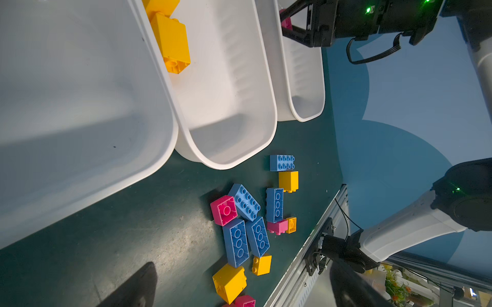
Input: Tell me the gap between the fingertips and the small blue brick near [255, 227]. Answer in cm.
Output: 21.8 cm
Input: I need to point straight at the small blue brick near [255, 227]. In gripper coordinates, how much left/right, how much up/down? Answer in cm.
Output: right 2.5 cm, down 13.8 cm
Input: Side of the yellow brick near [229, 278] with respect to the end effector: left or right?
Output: left
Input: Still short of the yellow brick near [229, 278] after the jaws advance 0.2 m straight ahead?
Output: nope
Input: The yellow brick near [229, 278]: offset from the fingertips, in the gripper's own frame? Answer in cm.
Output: left 1.7 cm, down 16.6 cm, forward 10.0 cm
